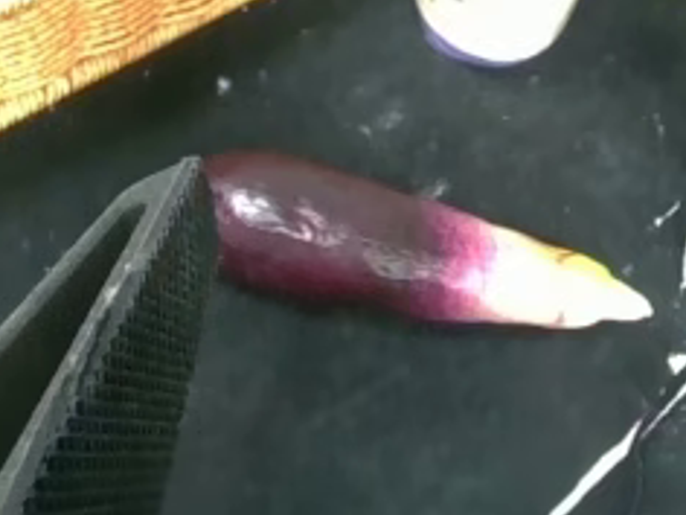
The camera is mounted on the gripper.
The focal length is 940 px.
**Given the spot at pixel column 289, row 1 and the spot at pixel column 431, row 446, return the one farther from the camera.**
the spot at pixel column 289, row 1

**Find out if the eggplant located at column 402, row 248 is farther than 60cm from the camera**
nope

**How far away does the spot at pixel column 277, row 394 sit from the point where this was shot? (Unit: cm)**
32.4cm

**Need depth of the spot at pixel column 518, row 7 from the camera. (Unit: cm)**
34.4cm

